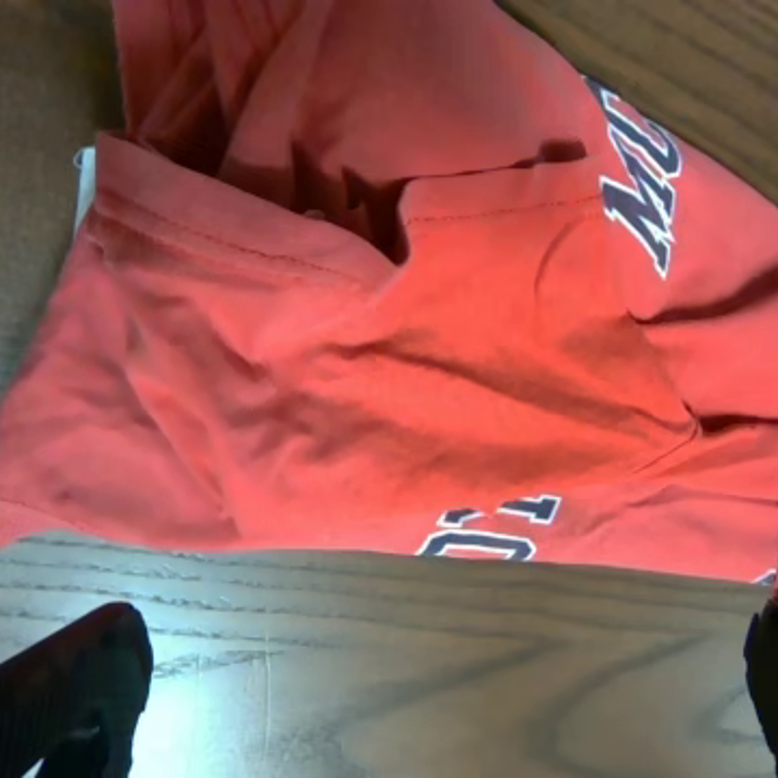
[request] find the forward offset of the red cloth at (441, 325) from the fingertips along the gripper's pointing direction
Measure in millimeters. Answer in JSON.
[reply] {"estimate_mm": 141}
